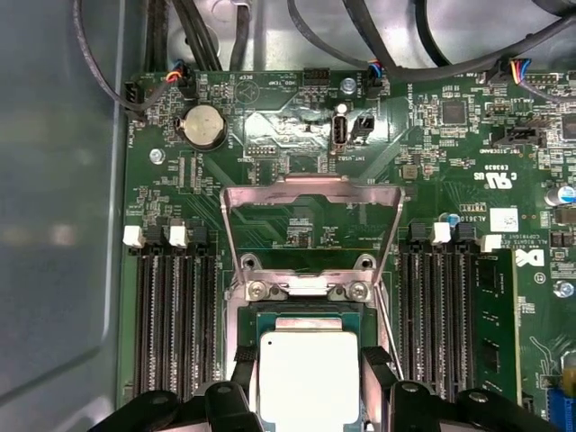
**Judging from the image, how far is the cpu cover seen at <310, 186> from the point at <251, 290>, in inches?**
~3 in

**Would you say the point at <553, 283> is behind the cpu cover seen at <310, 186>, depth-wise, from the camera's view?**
Yes

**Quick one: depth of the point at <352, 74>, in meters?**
~0.18 m

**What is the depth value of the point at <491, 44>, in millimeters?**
~189 mm

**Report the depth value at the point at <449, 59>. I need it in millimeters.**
~188 mm

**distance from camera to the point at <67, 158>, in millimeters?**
~136 mm

